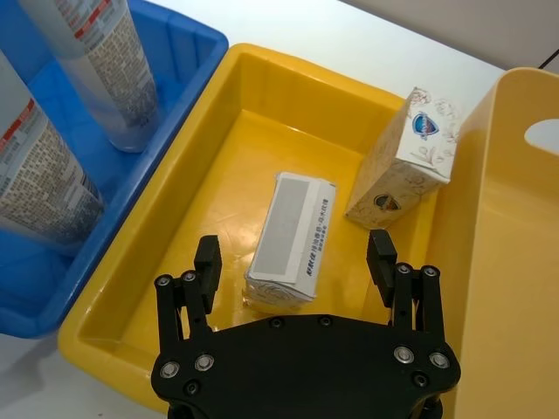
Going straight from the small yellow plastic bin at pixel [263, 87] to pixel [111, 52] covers 12.5 centimetres.
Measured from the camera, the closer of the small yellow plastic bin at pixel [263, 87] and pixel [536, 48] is the small yellow plastic bin at pixel [263, 87].
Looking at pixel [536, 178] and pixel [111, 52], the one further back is pixel [536, 178].
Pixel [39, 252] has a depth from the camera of 24.3 centimetres.
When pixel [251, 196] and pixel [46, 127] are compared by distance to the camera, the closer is pixel [46, 127].
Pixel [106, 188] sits 26.7 centimetres from the camera.
